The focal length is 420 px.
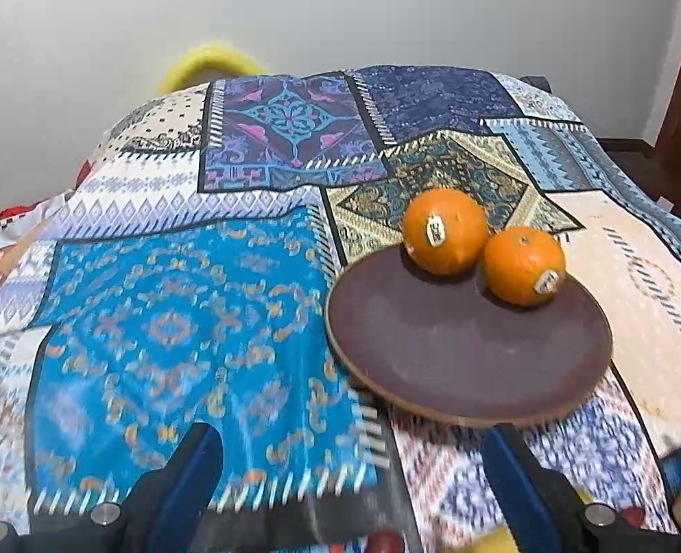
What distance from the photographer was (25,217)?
593 mm

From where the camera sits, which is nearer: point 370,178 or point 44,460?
point 44,460

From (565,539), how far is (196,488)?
7.8cm

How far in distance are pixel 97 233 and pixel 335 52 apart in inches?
42.46

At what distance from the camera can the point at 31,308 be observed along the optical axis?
285 mm

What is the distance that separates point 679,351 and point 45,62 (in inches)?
57.82

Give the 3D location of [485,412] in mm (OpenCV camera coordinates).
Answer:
(74, 69, 199)

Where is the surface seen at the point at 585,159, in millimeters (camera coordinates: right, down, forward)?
(313, -159, 466)

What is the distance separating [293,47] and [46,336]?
115.9cm

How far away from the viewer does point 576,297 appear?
27.9cm

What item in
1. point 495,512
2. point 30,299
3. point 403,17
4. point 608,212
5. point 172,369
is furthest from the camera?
point 403,17

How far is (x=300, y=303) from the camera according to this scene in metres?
0.284

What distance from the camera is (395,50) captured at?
4.003 ft

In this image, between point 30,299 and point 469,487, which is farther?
point 30,299

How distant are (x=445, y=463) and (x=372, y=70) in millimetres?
561

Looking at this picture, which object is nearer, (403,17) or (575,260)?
(575,260)

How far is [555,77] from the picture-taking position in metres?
1.415

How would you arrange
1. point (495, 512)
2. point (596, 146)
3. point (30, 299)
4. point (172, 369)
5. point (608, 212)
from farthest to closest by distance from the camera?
point (596, 146)
point (608, 212)
point (30, 299)
point (172, 369)
point (495, 512)

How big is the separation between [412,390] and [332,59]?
123.2cm

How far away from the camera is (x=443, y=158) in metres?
0.427

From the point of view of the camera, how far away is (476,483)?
0.650 ft

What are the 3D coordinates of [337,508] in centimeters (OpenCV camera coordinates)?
(-0.2, 11.6, 19.0)

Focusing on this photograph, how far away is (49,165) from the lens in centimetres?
109.7
